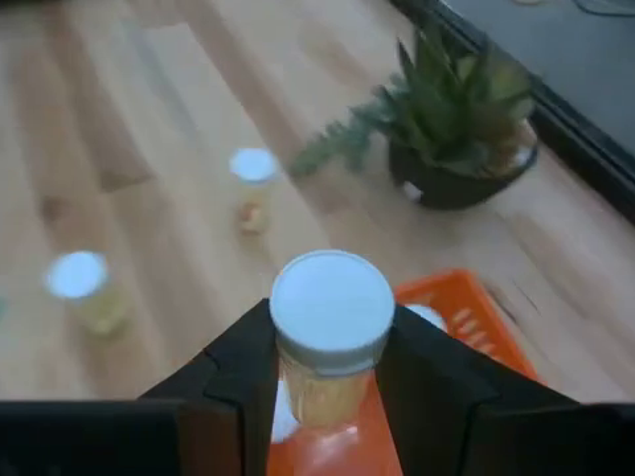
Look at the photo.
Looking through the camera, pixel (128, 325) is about 25.0 cm away.
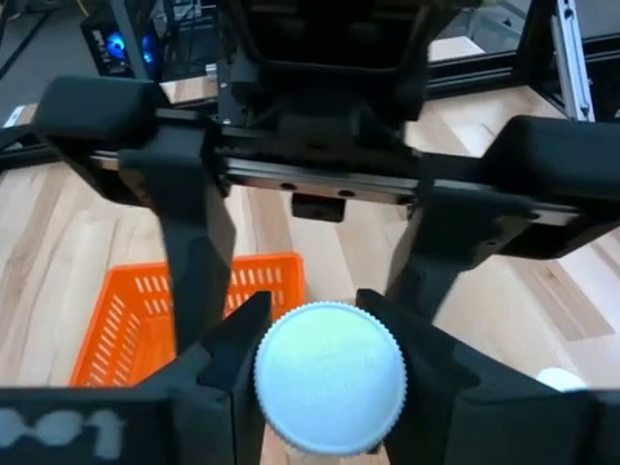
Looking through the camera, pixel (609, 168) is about 11.4 cm away.
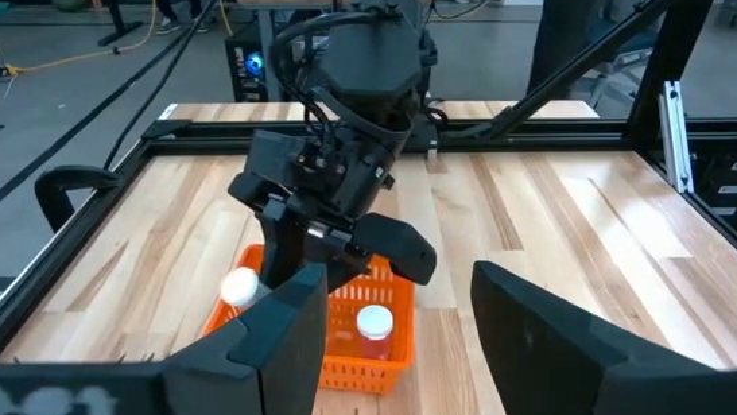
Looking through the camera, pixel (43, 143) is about 242.6 cm away.
